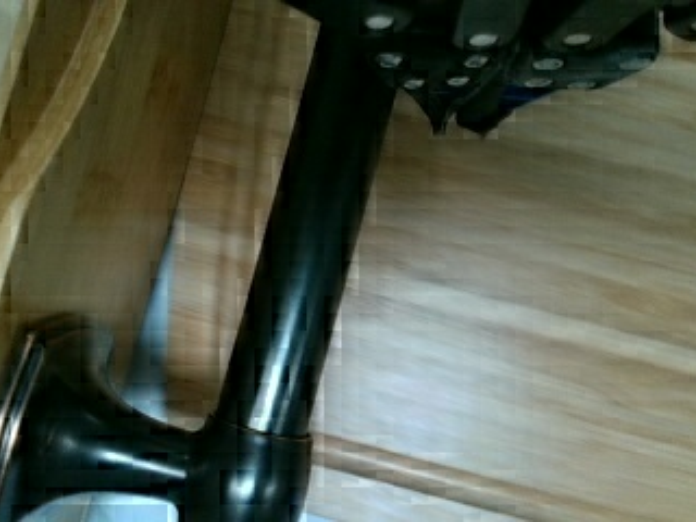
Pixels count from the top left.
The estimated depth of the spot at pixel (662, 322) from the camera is 21 cm.
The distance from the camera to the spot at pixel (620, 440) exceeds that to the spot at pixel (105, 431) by 8 cm.
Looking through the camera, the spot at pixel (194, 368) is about 21 cm away.
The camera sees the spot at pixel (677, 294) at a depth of 21 cm.
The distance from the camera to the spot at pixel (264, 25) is 22 cm.
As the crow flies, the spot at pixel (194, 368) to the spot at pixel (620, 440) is 13 cm.
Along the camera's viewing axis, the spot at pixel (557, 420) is 21 cm out.
